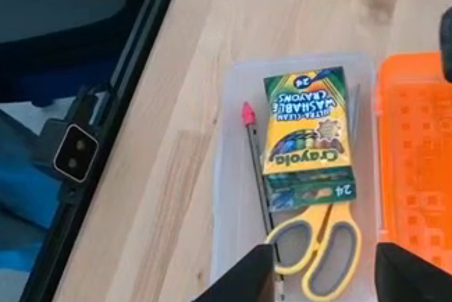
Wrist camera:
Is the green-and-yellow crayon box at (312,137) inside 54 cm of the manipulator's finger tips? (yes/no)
Yes.
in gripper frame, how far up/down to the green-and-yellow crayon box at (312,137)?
Down: 3.3 cm.
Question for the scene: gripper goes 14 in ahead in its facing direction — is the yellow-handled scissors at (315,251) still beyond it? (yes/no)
No.
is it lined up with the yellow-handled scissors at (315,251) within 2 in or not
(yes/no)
No.
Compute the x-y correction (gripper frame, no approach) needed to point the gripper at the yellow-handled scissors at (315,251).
Right: 1.3 cm, down: 12.0 cm.
